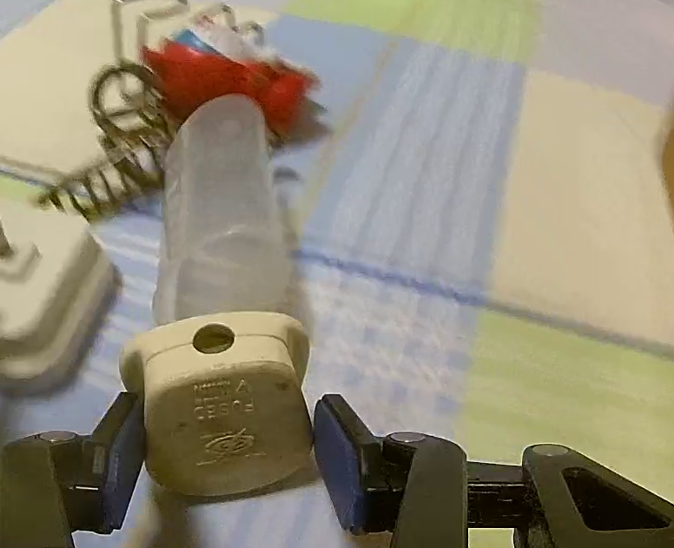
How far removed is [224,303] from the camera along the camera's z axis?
0.148 m

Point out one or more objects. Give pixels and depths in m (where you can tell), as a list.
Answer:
- red keychain (233, 79): 0.254 m
- beige fused plug (224, 409): 0.130 m
- clear case (224, 201)

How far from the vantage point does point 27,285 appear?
0.597ft

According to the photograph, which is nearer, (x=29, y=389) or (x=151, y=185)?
(x=29, y=389)

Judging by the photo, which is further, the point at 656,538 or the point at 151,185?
the point at 151,185

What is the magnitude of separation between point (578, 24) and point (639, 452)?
0.295 meters

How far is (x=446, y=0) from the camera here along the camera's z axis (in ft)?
1.266

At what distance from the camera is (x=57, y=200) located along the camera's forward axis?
9.62 inches

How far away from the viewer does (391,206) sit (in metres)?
0.257

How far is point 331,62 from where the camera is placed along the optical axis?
12.77 inches

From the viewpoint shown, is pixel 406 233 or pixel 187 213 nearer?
pixel 187 213

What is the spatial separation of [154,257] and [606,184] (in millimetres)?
199

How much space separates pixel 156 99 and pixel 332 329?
12.2 centimetres

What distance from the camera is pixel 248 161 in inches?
7.30

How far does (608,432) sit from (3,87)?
0.318m

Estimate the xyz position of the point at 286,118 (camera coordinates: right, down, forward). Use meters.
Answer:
(-0.020, -0.064, 0.265)

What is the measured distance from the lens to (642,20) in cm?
40.4

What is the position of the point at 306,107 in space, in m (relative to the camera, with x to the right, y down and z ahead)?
(-0.013, -0.078, 0.297)
